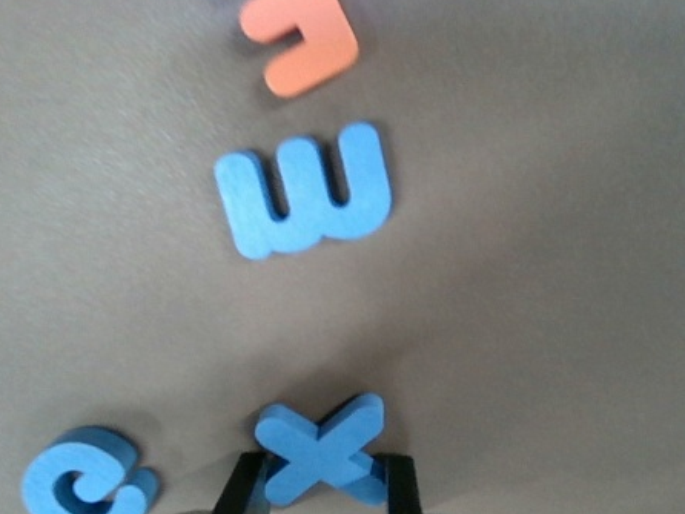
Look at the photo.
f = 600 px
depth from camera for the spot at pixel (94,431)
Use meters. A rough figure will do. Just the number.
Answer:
0.16
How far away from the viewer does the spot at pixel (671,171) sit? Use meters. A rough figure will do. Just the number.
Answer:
0.13
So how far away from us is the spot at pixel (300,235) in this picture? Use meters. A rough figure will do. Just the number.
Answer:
0.13
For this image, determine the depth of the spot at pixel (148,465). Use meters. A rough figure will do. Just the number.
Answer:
0.16
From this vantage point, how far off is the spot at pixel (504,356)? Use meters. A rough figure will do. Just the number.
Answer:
0.15
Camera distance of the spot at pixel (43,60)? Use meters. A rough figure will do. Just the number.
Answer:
0.13
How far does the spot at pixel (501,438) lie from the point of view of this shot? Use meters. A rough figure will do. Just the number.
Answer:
0.15
